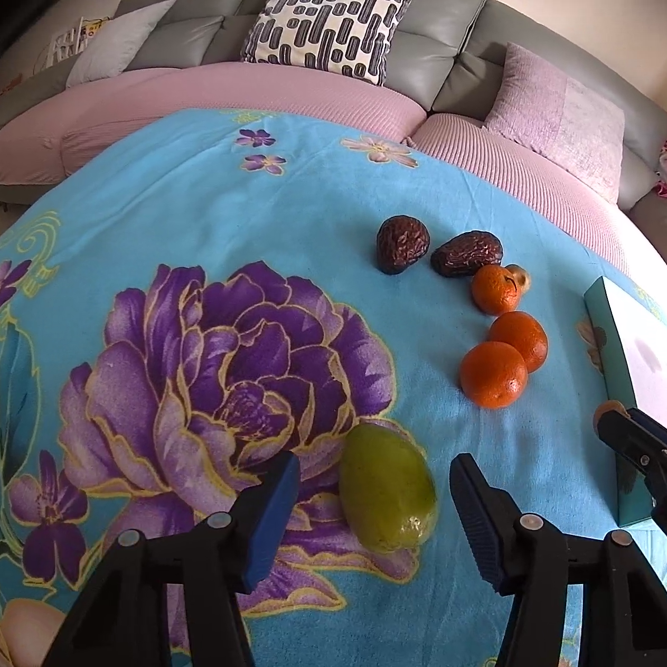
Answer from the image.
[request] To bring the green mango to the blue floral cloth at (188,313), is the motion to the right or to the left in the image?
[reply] Left.
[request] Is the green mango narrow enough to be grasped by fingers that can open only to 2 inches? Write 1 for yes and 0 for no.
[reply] 1
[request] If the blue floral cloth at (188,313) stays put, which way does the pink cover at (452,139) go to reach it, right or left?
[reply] Left.
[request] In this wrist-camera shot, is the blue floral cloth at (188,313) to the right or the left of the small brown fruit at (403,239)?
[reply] Left.
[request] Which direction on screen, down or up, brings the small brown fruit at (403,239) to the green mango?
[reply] Down.
